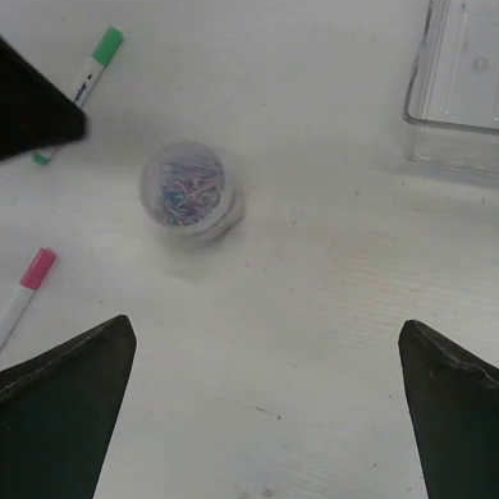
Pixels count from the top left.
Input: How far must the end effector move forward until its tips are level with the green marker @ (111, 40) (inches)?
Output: 12.2
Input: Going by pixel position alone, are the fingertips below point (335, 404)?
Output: no
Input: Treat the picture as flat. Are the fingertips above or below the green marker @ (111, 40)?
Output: below
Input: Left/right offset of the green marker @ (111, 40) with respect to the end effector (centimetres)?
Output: 13.4 to the left
